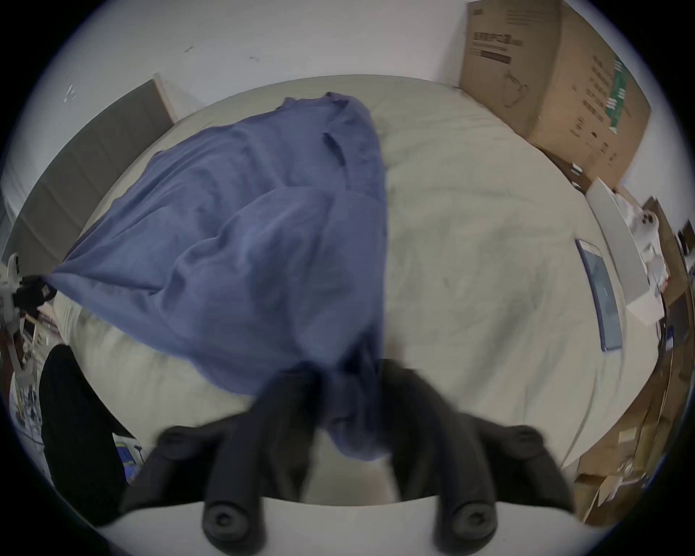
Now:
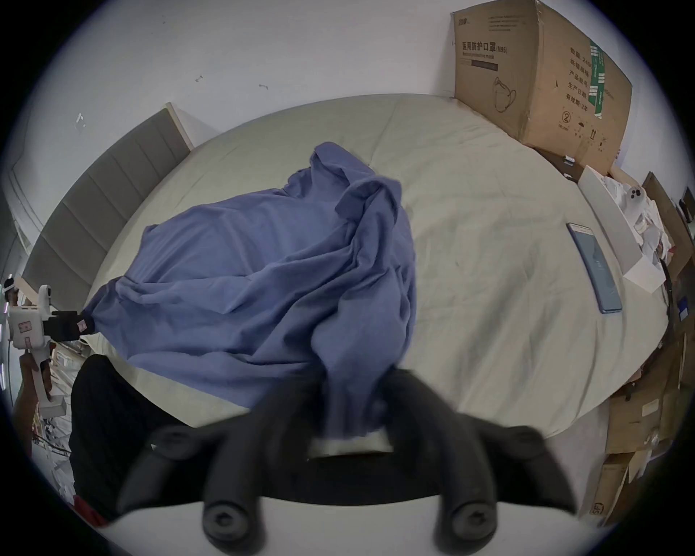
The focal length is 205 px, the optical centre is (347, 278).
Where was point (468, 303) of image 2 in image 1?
[455, 338]
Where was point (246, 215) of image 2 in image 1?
[195, 198]
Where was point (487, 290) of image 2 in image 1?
[481, 319]
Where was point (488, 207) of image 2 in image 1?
[490, 208]
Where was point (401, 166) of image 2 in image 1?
[388, 146]
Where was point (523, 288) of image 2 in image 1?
[526, 318]
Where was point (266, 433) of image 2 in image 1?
on the gripper
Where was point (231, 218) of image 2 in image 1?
[180, 201]
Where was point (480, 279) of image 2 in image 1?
[475, 305]
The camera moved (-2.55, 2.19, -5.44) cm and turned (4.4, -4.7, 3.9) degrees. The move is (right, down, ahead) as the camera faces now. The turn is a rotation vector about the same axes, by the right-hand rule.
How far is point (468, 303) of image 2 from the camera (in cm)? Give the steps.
Match in image 1: (455, 338)
Lens distortion: too large to triangulate
Depth ≈ 17.2 cm
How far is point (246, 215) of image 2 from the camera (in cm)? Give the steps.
Match in image 1: (195, 198)
Lens distortion: too large to triangulate
Depth ≈ 26.8 cm
